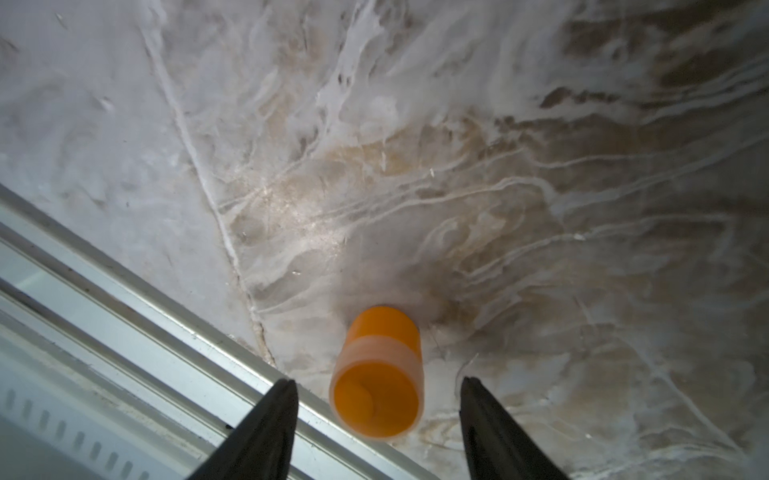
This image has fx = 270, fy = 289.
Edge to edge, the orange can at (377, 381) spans 32 millimetres.
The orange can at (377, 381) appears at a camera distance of 90 millimetres.
